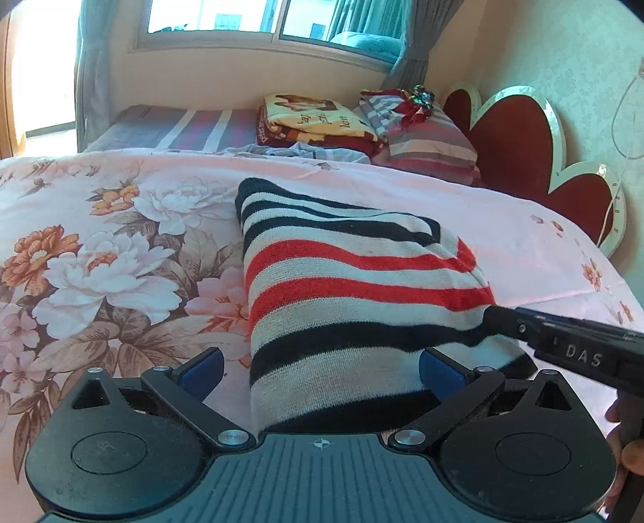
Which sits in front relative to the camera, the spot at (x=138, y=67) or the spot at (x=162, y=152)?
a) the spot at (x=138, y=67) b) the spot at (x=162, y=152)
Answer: b
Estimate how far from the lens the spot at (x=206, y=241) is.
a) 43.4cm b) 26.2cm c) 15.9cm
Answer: b
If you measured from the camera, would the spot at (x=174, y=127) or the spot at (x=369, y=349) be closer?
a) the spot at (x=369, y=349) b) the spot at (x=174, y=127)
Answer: a
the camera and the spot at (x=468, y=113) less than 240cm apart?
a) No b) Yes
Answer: b
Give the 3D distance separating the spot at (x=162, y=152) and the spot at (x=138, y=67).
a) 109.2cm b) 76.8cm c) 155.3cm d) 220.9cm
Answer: c
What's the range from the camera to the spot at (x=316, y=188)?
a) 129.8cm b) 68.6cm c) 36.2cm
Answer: c
